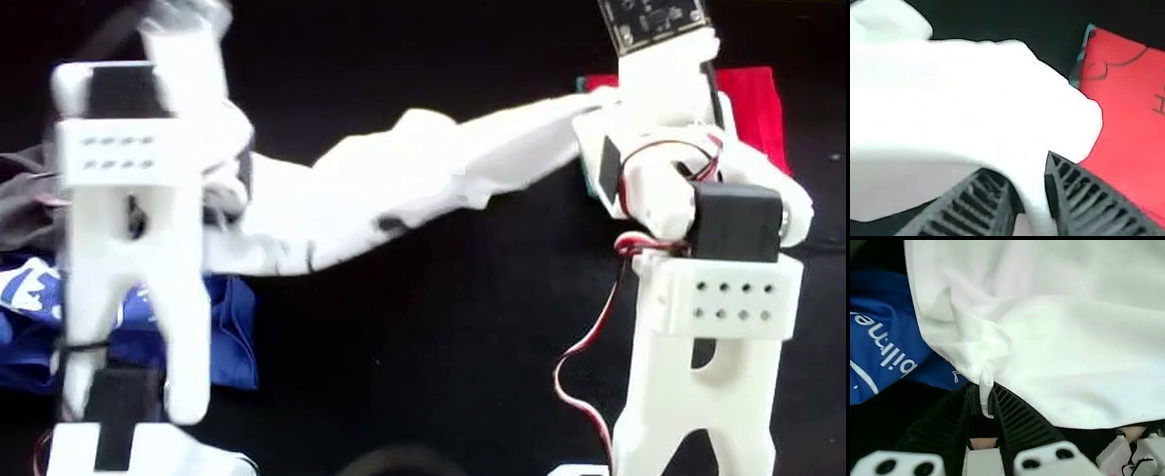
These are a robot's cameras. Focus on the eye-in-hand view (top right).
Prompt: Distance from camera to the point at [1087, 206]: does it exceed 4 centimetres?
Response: Yes.

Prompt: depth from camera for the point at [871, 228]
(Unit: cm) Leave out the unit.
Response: 30.9

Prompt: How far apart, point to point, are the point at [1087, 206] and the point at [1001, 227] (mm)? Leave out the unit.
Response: 21

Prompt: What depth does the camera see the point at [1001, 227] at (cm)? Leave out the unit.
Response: 10.6

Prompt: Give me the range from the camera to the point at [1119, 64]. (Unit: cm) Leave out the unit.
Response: 34.4

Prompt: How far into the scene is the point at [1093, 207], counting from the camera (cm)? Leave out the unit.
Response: 10.3

